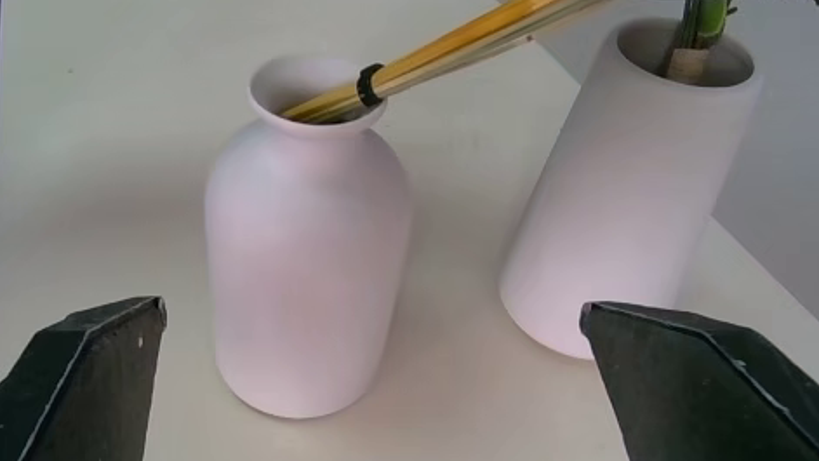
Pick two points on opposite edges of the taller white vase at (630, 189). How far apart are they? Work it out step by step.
Actual size ≈ 7.0 cm
Endpoints: (550, 155), (706, 221)
Apparent size = √((706 − 550)² + (221 − 155)²) = 169 px
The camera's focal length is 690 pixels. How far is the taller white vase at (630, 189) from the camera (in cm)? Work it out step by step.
Distance from the camera = focal length × actual size / apparent size = 690 × 7.0 / 169 = 28.6 cm
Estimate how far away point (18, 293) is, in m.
0.339
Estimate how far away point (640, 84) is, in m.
0.247
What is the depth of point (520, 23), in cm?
17.7
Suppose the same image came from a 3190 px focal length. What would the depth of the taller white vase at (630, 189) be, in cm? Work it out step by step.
Distance from the camera = focal length × actual size / apparent size = 3190 × 7.0 / 169 = 132.1 cm
